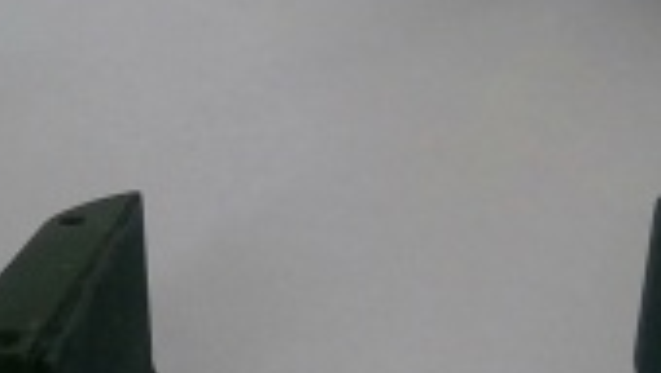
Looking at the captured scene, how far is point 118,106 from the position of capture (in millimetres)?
215

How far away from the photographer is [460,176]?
240 mm

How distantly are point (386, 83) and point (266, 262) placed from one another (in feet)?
0.25

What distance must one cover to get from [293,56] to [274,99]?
0.02 meters

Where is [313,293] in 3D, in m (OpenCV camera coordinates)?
(-0.004, 0.026, 0.201)

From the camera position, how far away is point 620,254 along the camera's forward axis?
24.3cm

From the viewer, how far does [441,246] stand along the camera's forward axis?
0.22 metres

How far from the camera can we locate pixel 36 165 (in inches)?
7.75

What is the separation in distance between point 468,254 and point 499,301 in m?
0.01

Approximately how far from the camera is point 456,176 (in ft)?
0.79

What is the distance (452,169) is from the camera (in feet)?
0.79

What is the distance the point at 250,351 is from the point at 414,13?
13.7cm

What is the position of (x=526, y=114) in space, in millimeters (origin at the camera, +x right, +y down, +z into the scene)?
(61, -22, 266)

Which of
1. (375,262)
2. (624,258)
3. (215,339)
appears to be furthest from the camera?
(624,258)

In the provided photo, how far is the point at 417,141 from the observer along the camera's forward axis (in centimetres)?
24.2

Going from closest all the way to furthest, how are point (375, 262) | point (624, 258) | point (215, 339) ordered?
point (215, 339)
point (375, 262)
point (624, 258)

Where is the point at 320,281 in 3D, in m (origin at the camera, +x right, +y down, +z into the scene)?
(-0.002, 0.023, 0.203)

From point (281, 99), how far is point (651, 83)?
13.9 centimetres

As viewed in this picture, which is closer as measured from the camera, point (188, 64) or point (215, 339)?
point (215, 339)

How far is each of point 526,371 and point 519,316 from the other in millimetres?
15

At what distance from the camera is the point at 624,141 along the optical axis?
10.78 inches

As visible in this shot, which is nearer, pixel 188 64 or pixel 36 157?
pixel 36 157
